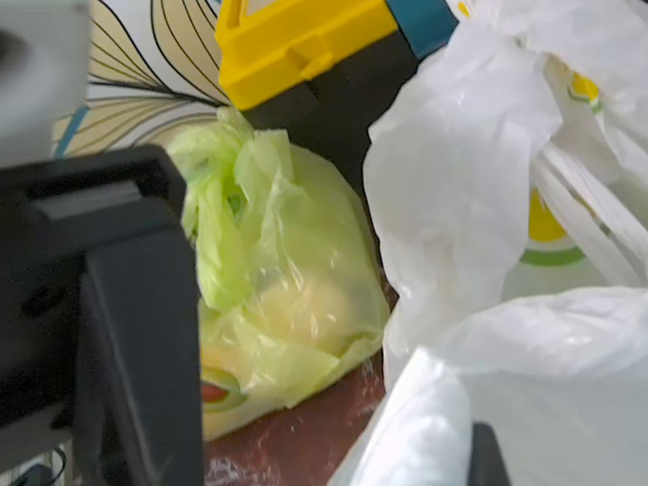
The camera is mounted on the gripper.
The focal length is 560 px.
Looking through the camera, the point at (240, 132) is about 0.467m away.
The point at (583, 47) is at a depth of 0.236m.
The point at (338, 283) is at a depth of 0.390m.
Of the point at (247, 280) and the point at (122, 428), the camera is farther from the point at (247, 280).
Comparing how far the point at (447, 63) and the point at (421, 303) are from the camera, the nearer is the point at (447, 63).
